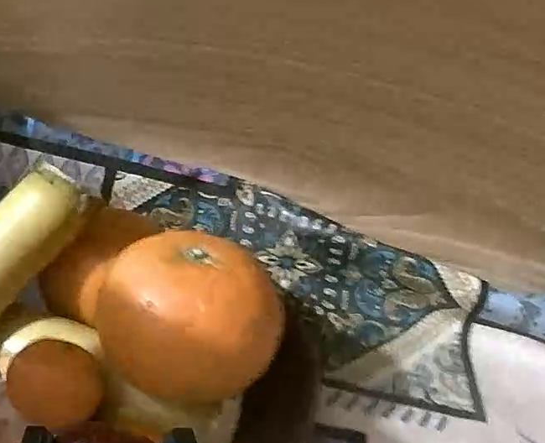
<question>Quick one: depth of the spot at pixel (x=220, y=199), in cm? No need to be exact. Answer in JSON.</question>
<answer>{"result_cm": 32}</answer>
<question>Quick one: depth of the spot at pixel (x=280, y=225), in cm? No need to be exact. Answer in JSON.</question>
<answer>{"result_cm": 31}</answer>
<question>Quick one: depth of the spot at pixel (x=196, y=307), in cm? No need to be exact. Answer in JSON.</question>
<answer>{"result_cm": 15}</answer>
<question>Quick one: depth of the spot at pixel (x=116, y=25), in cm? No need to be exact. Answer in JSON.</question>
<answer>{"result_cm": 28}</answer>
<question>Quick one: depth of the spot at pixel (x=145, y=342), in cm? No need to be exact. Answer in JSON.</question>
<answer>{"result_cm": 15}</answer>
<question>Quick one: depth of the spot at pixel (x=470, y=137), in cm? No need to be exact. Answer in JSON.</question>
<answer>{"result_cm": 29}</answer>
